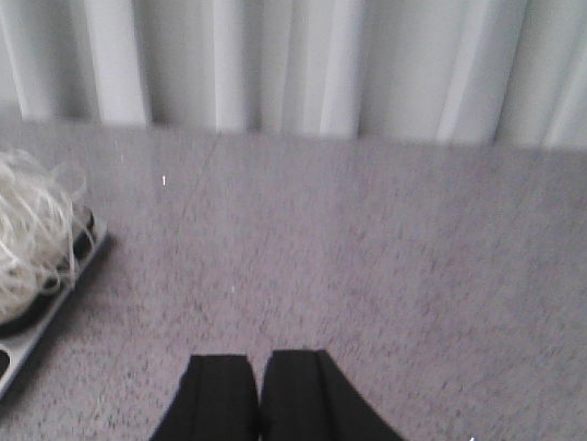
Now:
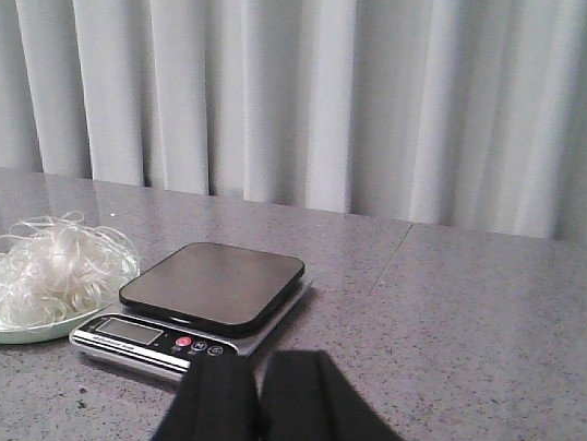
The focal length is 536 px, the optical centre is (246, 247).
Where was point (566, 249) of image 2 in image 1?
[368, 145]
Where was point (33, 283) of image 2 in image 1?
out of view
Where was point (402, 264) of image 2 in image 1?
[209, 186]
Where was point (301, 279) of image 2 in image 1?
[92, 231]
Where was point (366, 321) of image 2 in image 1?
[172, 270]
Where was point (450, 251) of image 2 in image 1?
[258, 162]
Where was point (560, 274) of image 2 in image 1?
[363, 177]
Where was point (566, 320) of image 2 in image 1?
[370, 233]
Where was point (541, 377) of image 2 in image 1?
[349, 309]
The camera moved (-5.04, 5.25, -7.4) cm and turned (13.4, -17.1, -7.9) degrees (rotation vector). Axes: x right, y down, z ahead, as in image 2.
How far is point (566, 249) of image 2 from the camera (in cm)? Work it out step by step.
Same point in image 1: (368, 145)
Lens distortion: small
With the camera's turn undone = (368, 145) rotated by (-13.4, 17.1, 7.9) degrees = (557, 299)
Parallax in y = 299 - 249 = 50 px
Pixels from centre = 299 - 247 = 52 px
Depth = (focal length * move down - pixels from centre * move ahead) / parallax = (536 * 5.25 - 52 * (-7.4)) / 50 = (2814 - (-384.8)) / 50 = 3198.8 / 50 = 64.0 cm
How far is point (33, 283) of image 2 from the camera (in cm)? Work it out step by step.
Same point in image 1: out of view, so can't triangulate
Depth by eye ~ 46.4 cm
